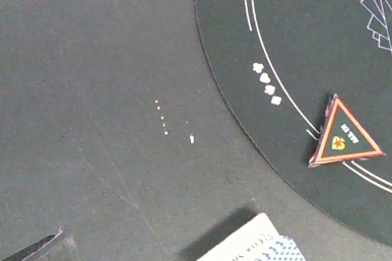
Q: gripper pushed 49 cm where it points... still short of the red triangle marker @ (342, 136)?
A: No
Q: Tell me which way, left or right, the TCP should go for the red triangle marker @ (342, 136).
A: Right, judging by the image.
